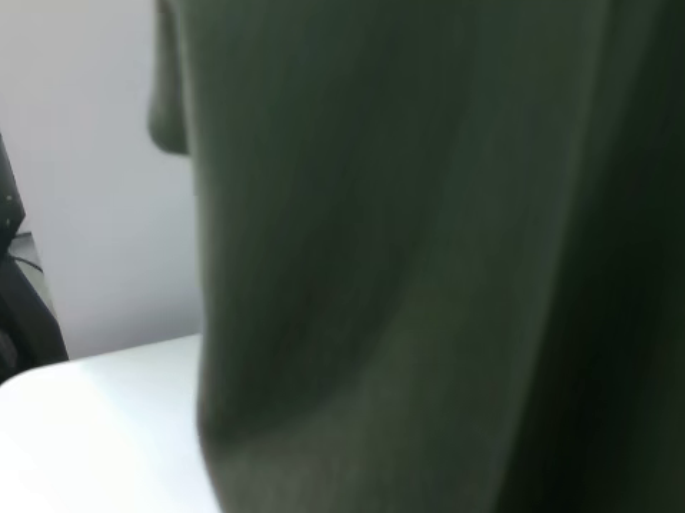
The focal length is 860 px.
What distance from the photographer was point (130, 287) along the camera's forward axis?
67.6cm

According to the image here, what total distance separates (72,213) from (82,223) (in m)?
0.01

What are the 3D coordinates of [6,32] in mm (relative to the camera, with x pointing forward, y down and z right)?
(608, -157, -235)

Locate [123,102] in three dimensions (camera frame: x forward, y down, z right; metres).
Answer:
(0.632, -0.113, -0.159)

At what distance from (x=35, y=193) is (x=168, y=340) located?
0.15 meters

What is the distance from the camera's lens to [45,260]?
2.168 feet

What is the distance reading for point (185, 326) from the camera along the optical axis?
0.69 m

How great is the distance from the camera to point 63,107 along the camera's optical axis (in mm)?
628

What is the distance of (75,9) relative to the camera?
1.992 feet

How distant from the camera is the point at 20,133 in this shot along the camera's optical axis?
63.1 cm

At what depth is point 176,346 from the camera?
25.70 inches

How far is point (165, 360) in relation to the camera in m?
0.63

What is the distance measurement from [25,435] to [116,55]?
271 mm

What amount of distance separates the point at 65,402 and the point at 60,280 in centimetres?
11.3

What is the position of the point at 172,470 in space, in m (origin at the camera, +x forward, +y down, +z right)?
(0.491, 0.122, -0.097)

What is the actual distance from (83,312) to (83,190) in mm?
98

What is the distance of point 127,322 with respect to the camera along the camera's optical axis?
2.243 ft

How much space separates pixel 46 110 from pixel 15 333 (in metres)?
1.05
